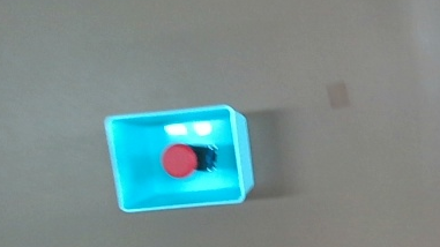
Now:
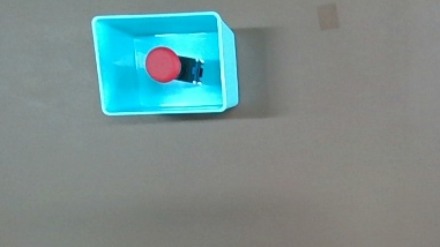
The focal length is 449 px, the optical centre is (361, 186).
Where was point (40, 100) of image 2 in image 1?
[56, 194]
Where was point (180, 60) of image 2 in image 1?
[195, 152]
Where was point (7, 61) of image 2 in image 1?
[22, 158]
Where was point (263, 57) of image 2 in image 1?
[276, 138]
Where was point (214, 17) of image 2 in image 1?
[226, 110]
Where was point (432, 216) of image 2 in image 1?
out of view
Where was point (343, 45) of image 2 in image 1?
[355, 122]
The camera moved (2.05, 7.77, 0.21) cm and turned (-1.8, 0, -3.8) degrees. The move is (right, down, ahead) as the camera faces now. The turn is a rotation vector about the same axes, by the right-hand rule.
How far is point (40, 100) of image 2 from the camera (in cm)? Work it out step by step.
Same point in image 1: (56, 194)
Lens distortion: small
With the camera's turn undone = (56, 194) rotated by (1.8, 0, 3.8) degrees = (56, 160)
Disparity in y = 160 - 100 = 60 px
Pixels from centre = 160 - 186 = -26 px
Depth = (focal length * move down - pixels from centre * move ahead) / disparity = (449 * 7.77 - (-26) * 0.21) / 60 = (3488.73 - (-5.46)) / 60 = 3494.19 / 60 = 58.2 cm
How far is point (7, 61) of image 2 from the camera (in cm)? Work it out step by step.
Same point in image 1: (22, 158)
Lens distortion: too large to triangulate
Depth ≈ 57.1 cm
